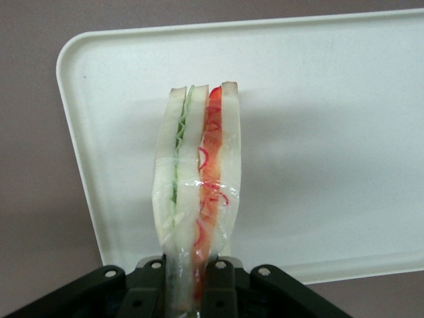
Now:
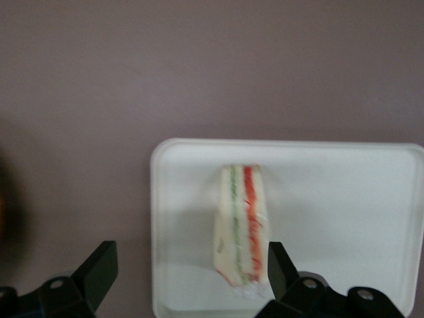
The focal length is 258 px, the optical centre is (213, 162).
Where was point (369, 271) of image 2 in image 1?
[394, 210]
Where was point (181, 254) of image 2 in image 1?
[133, 213]
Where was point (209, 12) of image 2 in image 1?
out of view
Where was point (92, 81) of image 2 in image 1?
out of view
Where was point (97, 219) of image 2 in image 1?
[3, 178]
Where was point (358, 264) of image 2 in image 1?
[380, 201]
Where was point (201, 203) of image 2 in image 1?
[149, 138]
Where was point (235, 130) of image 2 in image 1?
[184, 15]
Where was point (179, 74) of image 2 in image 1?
out of view
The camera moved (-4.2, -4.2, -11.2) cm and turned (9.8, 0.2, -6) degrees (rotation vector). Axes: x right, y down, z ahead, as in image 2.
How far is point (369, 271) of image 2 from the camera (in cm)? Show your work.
In image 1: (394, 210)
Lens distortion: small
Corrected for the turn = (394, 210) rotated by (-9.8, -0.2, 6) degrees = (394, 277)
Shift in x = 394 - 369 = 25 px
Pixels from centre = 394 - 213 = 181 px
Depth = (focal length × move right - pixels from centre × move ahead) / shift = (258 × (-4.2) - 181 × (-11.2)) / 25 = (-1083.6 - (-2027.2)) / 25 = 943.6 / 25 = 37.7 cm
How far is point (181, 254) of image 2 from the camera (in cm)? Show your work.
In image 1: (133, 213)
Lens distortion: small
Corrected for the turn = (133, 213) rotated by (-9.8, -0.2, 6) degrees = (121, 252)
Shift in x = 121 - 181 = -60 px
Pixels from centre = 121 - 213 = -92 px
Depth = (focal length × move right - pixels from centre × move ahead) / shift = (258 × (-4.2) - (-92) × (-11.2)) / (-60) = (-1083.6 - 1030.4) / (-60) = -2114 / (-60) = 35.2 cm
